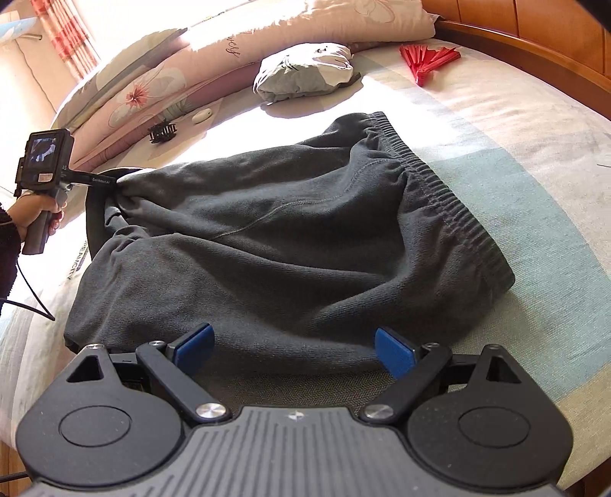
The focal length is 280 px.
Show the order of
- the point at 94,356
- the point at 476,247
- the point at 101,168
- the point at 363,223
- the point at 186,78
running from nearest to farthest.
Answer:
the point at 94,356 < the point at 476,247 < the point at 363,223 < the point at 186,78 < the point at 101,168

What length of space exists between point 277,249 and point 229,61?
2.247 ft

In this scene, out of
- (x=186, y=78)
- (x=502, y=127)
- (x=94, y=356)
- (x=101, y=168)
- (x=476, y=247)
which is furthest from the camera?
(x=101, y=168)

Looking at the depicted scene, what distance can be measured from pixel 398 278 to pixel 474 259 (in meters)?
0.050

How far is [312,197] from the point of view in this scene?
0.783ft

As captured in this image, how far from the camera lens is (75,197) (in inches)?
27.84

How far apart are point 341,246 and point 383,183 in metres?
0.056

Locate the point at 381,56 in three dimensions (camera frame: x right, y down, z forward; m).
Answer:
(0.219, -0.527, 0.561)

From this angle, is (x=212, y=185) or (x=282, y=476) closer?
(x=282, y=476)

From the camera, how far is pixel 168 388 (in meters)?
0.063

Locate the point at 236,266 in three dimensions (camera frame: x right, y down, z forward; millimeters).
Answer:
(-39, 2, 185)

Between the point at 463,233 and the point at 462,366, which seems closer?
the point at 462,366

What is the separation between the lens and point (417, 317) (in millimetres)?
150

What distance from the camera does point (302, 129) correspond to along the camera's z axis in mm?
389

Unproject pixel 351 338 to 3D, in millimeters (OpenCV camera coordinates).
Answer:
(33, 45, 165)

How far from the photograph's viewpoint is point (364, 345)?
0.162m

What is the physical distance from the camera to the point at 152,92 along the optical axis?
2.128 ft

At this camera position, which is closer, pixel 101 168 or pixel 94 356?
pixel 94 356

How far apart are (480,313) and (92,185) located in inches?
17.79

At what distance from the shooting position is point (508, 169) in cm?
21.0

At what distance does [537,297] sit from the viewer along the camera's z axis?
0.138 metres

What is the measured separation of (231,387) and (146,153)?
685 millimetres

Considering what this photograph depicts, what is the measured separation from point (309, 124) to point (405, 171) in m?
0.252
